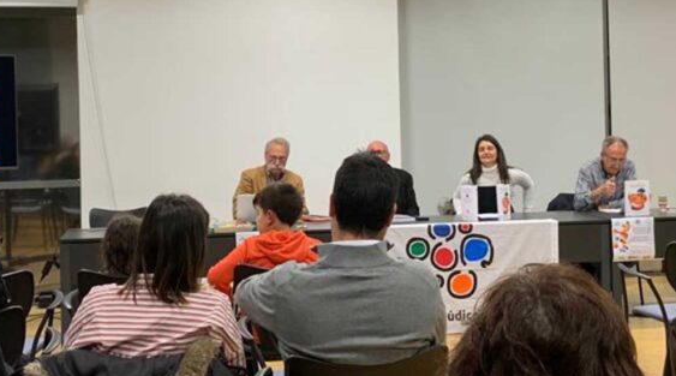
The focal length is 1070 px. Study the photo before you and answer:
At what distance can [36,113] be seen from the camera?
28.0 feet

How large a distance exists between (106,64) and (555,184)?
3718 mm

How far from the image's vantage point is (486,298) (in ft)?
4.06

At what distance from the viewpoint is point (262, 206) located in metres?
4.25

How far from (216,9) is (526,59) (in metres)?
2.53

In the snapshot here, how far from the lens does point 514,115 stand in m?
8.78

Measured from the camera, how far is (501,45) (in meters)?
8.75

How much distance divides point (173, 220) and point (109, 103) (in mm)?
5825

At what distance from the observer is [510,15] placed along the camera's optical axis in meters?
8.76

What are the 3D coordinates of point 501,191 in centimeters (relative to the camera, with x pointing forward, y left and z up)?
(662, -101, -2)

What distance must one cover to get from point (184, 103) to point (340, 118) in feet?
3.98

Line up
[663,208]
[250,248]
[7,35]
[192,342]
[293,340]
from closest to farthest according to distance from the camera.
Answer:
[192,342] → [293,340] → [250,248] → [663,208] → [7,35]

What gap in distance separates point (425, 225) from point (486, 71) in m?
2.81

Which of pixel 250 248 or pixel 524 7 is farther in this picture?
pixel 524 7

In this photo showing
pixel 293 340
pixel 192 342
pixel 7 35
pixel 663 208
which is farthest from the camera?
pixel 7 35

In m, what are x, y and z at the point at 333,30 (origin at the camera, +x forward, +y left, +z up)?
(8.44, 0.04, 1.23)

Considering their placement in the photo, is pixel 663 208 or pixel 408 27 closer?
pixel 663 208

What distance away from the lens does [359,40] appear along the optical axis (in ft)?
27.7

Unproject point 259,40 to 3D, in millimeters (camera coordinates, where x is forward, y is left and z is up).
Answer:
(8399, 604, 1143)

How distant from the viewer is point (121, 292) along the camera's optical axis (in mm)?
2602

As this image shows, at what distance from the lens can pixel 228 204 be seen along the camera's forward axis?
840 cm

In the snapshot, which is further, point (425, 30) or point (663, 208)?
point (425, 30)

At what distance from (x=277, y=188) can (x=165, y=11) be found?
4.46m
